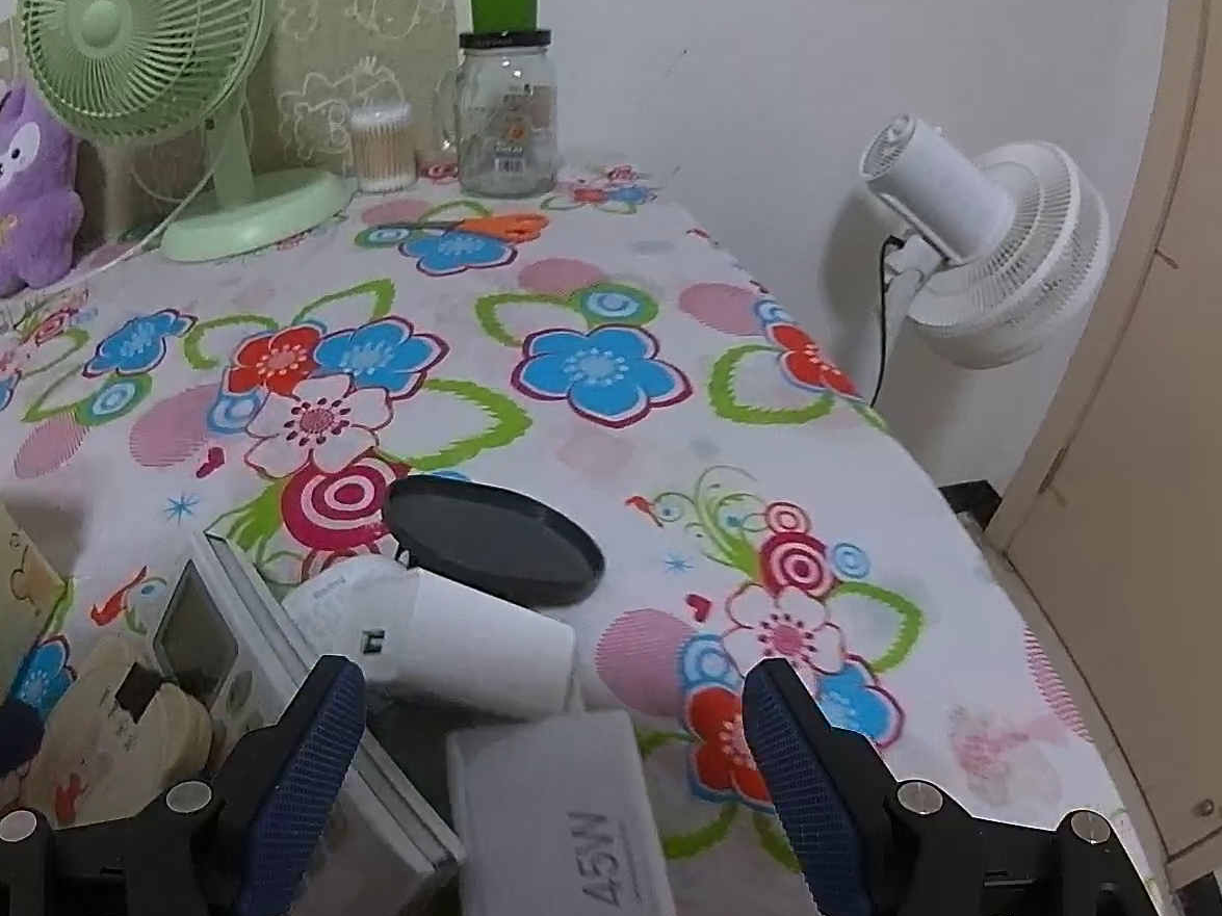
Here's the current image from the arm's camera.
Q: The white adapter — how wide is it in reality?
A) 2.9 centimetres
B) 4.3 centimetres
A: A
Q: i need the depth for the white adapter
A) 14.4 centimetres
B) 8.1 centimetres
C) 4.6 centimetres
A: A
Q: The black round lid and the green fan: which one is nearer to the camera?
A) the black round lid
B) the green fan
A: A
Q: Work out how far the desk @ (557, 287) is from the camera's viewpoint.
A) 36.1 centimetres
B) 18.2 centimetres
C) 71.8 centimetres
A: A
